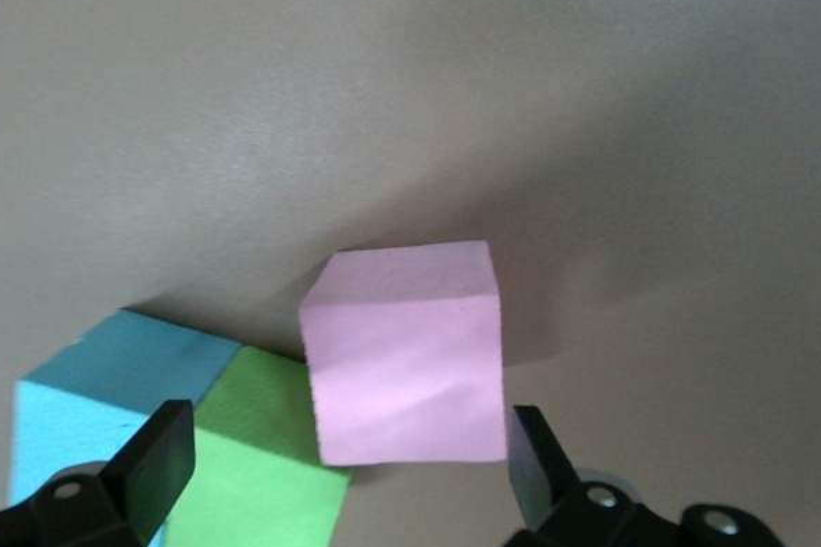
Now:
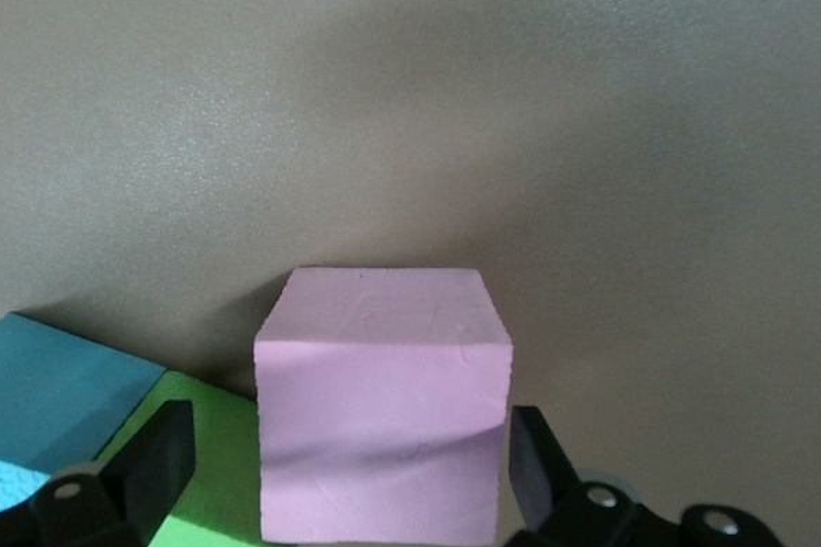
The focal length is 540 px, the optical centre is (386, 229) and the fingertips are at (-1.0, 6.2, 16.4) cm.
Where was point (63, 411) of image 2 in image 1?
[166, 377]
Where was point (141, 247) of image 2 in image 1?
[211, 248]
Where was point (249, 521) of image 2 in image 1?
[312, 449]
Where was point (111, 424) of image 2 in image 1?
[203, 385]
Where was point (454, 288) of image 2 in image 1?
[463, 256]
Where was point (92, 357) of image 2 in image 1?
[183, 338]
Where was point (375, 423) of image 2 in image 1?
[398, 365]
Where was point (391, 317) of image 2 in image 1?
[406, 283]
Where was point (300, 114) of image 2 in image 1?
[324, 127]
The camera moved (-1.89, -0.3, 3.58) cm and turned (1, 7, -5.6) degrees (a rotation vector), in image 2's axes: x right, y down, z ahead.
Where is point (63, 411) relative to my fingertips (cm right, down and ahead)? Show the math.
Match in image 1: (166, 377)
Lens distortion: small
Without the rotation = (166, 377) rotated by (-1, -7, 5.6) degrees = (68, 370)
Shift in y = 370 - 411 = -41 px
Pixels from centre = 370 - 229 = 141 px
Depth = (focal length * move down - pixels from centre * move ahead) / shift = (540 * (-0.3) - 141 * 3.58) / (-41) = (-162 - 504.78) / (-41) = -666.78 / (-41) = 16.3 cm
Right of the camera ≈ -9.9 cm
Down from the camera ≈ 5.6 cm
From the fingertips = (right, down, depth) - fingertips = (-9.9, 5.6, 16.3) - (-1.0, 6.2, 16.4) = (-8.9, -0.6, -0.1) cm
Between the fingers? no
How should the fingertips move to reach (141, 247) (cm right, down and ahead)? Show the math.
Match in image 1: (211, 248)
Lens distortion: small
Without the rotation = (211, 248) rotated by (-1, -7, 5.6) degrees = (133, 237)
Shift in y = 237 - 247 = -10 px
Pixels from centre = 237 - 229 = 8 px
Depth = (focal length * move down - pixels from centre * move ahead) / shift = (540 * (-0.3) - 8 * 3.58) / (-10) = (-162 - 28.64) / (-10) = -190.64 / (-10) = 19.1 cm
Right of the camera = (x - centre x) * depth / focal length = (141 - 386) * 19.1 / 540 = -8.7 cm
Down from the camera = (y - centre y) * depth / focal length = (247 - 229) * 19.1 / 540 = 0.6 cm
From the fingertips = (right, down, depth) - fingertips = (-8.7, 0.6, 19.1) - (-1.0, 6.2, 16.4) = (-7.7, -5.6, 2.7) cm
Between the fingers? no
